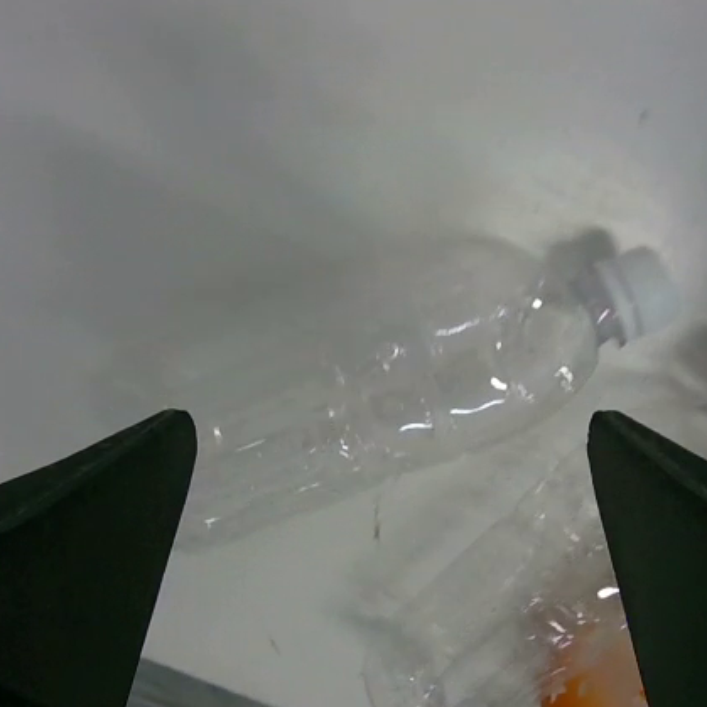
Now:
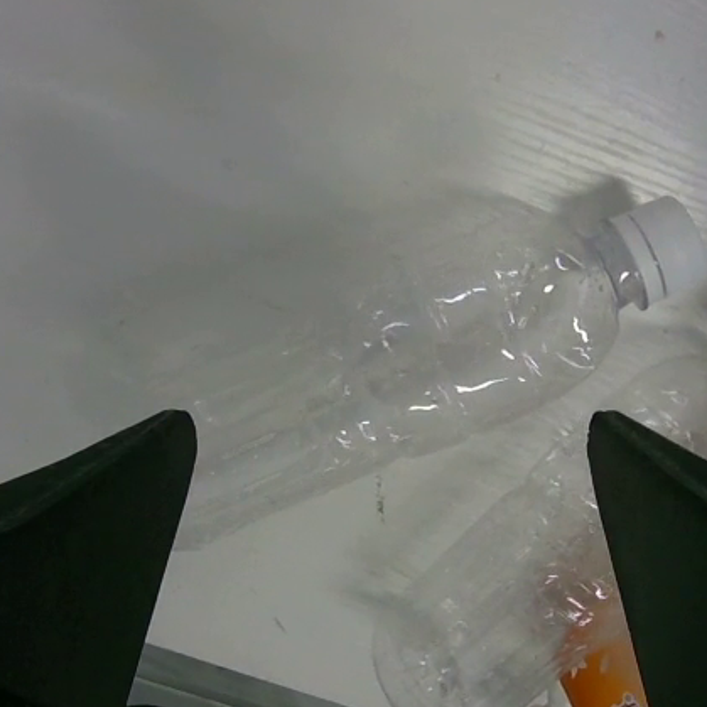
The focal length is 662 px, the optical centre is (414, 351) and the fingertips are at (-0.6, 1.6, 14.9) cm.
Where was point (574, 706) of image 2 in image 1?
out of view
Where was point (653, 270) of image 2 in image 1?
[631, 310]
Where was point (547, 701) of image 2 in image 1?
out of view
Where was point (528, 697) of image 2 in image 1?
out of view
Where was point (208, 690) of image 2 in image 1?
out of view
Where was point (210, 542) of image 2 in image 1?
[209, 547]
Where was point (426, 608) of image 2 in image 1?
[414, 631]
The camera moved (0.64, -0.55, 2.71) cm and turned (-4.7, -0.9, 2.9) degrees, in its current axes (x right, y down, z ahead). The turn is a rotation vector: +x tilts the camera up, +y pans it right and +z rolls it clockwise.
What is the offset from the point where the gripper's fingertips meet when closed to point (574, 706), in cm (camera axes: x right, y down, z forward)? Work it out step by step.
Match in image 1: out of view, so can't triangulate
Depth ≈ 25.5 cm
Right of the camera = (x − centre x) × depth / focal length = (574 − 414) × 25.5 / 662 = 6.2 cm
Down from the camera = (y − centre y) × depth / focal length = (706 − 351) × 25.5 / 662 = 13.7 cm
Offset = (right, down, depth) − fingertips = (6.2, 13.7, 25.5) − (-0.6, 1.6, 14.9) = (6.8, 12.1, 10.6) cm
If I closed now, would that point be between the fingertips? no
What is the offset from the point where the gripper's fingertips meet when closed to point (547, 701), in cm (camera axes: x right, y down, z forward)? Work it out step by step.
Match in image 1: out of view, so can't triangulate
Depth ≈ 28.3 cm
Right of the camera ≈ 5.8 cm
Down from the camera ≈ 15.1 cm
Offset = (right, down, depth) − fingertips = (5.8, 15.1, 28.3) − (-0.6, 1.6, 14.9) = (6.4, 13.5, 13.4) cm
If I closed now, would that point be between the fingertips? no
